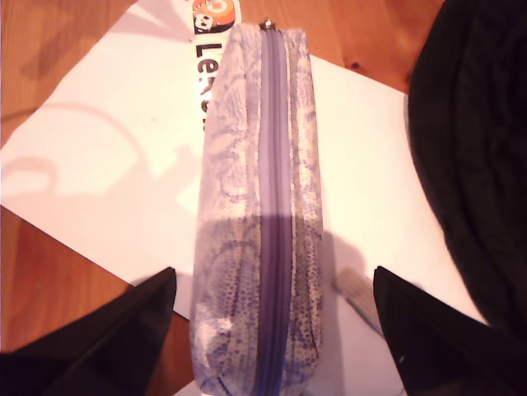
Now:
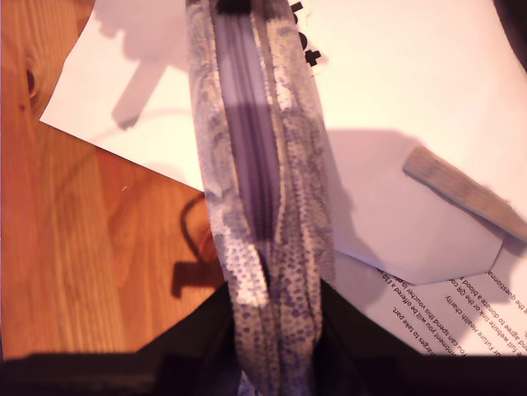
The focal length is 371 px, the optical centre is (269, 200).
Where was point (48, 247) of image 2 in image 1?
out of view
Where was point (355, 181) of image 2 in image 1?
hidden
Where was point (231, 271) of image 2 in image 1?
moved
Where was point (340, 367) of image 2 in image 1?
on the gripper
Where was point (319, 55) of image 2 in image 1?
hidden
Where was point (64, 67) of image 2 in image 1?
[7, 150]
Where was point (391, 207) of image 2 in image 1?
hidden
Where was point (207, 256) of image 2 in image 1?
hidden
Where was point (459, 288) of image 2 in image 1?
out of view
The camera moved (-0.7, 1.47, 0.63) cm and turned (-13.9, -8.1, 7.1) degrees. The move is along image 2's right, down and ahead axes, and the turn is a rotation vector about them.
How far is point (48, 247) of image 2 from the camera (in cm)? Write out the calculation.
Same point in image 1: out of view, so can't triangulate
Depth ≈ 24.5 cm
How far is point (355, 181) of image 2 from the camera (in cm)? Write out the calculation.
Same point in image 1: hidden, so can't triangulate
Depth ≈ 21.5 cm
